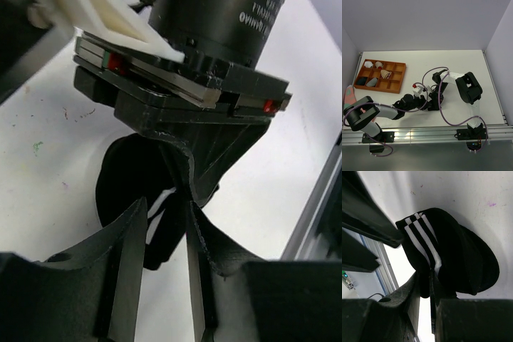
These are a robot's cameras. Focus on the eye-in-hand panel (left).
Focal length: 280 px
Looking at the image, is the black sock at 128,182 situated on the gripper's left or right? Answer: left
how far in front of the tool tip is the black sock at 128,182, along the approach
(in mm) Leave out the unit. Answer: 39
